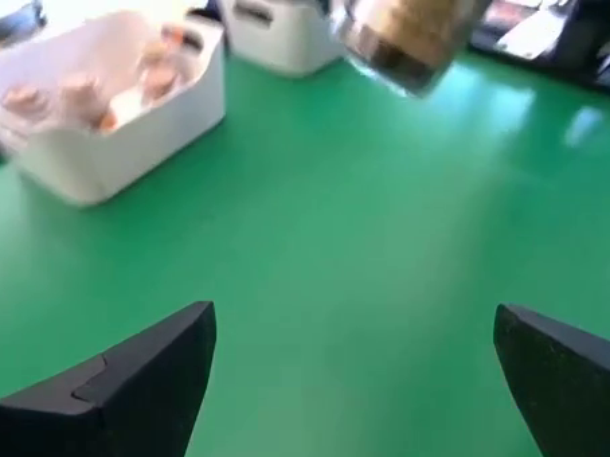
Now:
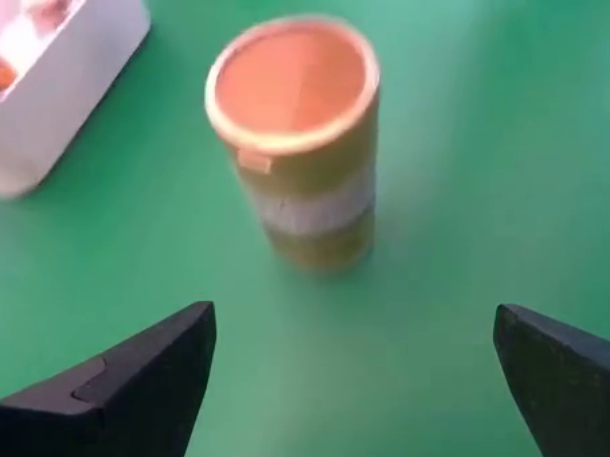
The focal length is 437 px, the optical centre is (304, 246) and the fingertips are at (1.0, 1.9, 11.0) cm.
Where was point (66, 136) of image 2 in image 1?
[135, 174]
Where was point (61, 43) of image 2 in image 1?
[158, 112]
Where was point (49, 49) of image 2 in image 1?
[148, 113]
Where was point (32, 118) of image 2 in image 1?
[118, 155]
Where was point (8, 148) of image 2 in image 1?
[93, 170]
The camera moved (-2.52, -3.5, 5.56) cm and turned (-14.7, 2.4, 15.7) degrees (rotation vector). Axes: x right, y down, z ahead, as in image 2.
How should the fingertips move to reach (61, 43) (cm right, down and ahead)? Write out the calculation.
Match in image 1: (158, 112)
Lens distortion: small, but there's too little parallax to triangulate reliably
Depth by eye ≈ 26.2 cm
Right of the camera ≈ -14.8 cm
Down from the camera ≈ -12.4 cm
Offset = (right, down, depth) - fingertips = (-14.8, -12.4, 26.2) - (1.0, 1.9, 11.0) = (-15.8, -14.3, 15.2) cm
Between the fingers? no
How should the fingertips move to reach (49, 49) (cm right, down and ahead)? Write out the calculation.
Match in image 1: (148, 113)
Lens distortion: small, but there's too little parallax to triangulate reliably
Depth by eye ≈ 25.6 cm
Right of the camera ≈ -15.2 cm
Down from the camera ≈ -11.8 cm
Offset = (right, down, depth) - fingertips = (-15.2, -11.8, 25.6) - (1.0, 1.9, 11.0) = (-16.2, -13.7, 14.6) cm
Between the fingers? no
